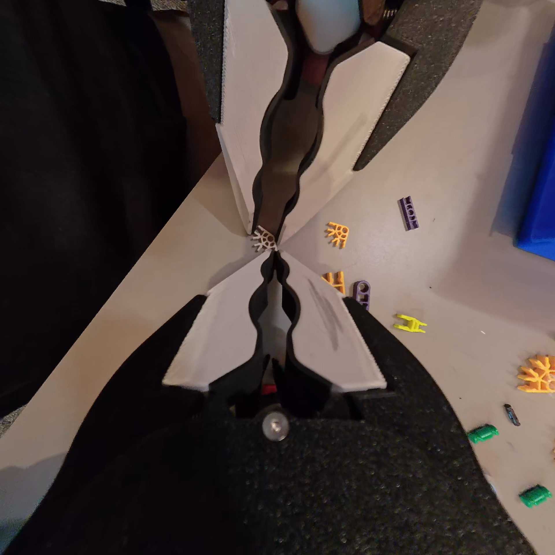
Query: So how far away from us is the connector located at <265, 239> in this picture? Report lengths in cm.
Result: Estimated at 15.8 centimetres.
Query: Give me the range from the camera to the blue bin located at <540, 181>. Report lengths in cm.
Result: Its depth is about 15.2 centimetres.
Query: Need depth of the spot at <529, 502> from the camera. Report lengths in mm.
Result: The spot at <529, 502> sits about 155 millimetres away.
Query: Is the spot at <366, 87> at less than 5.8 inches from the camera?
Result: yes
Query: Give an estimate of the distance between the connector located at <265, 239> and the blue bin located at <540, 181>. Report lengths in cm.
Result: Approximately 18.3 centimetres.
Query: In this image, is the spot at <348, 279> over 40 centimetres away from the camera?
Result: no
